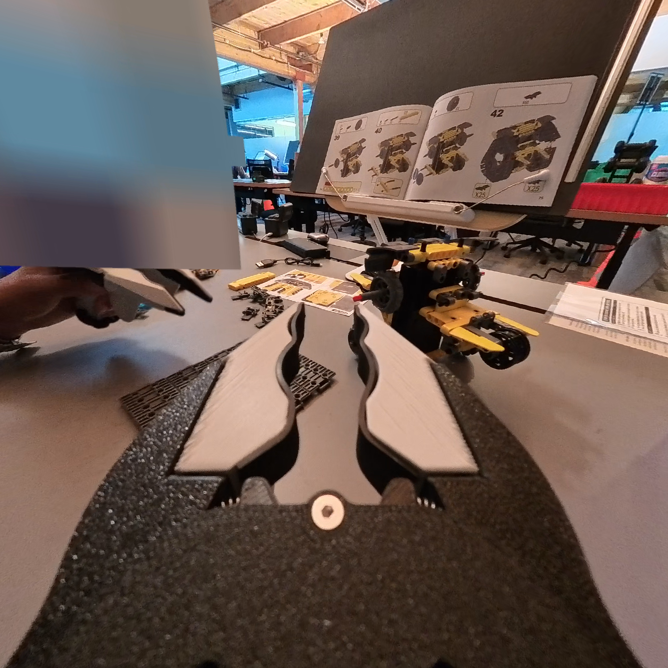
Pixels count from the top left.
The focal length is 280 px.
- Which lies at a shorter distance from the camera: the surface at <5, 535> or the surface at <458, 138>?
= surface at <5, 535>
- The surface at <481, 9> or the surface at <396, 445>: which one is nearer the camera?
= surface at <396, 445>
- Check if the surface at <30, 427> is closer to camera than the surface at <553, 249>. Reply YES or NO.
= YES
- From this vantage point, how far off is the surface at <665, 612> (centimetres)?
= 14
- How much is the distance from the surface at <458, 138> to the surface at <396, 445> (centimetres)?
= 42
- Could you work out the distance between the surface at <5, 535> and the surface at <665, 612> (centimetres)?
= 35
